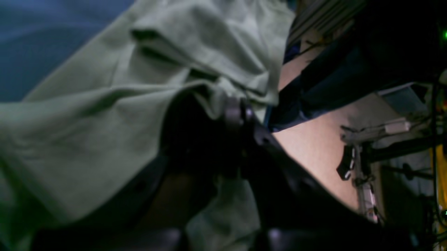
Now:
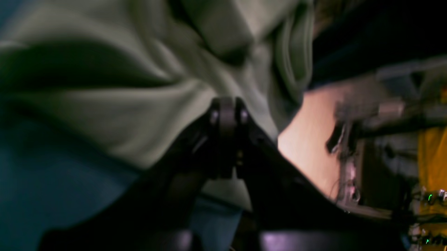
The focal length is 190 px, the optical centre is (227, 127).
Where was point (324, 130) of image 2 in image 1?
[333, 156]
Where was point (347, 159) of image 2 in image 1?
[363, 185]
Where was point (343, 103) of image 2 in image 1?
[348, 126]
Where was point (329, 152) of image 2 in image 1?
[342, 178]
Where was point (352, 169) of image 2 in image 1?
[371, 196]
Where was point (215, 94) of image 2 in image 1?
hidden
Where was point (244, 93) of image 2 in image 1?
hidden
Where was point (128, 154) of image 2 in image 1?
hidden
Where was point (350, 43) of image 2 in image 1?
[339, 75]
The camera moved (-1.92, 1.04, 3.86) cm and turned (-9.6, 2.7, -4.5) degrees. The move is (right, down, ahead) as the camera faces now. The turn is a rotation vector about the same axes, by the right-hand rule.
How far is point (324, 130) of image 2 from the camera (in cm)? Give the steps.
Match in image 1: (333, 156)
Lens distortion: small
Without the rotation = (333, 156) rotated by (9.6, -2.7, 4.5) degrees = (319, 131)
Parallax in x = 319 - 324 = -5 px, too small to triangulate
Depth by eye: about 160.2 cm
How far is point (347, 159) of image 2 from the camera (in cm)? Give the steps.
Match in image 1: (363, 185)
Lens distortion: small
Without the rotation = (363, 185) rotated by (9.6, -2.7, 4.5) degrees = (342, 160)
Parallax in x = 342 - 347 = -5 px, too small to triangulate
Depth by eye: about 161.6 cm
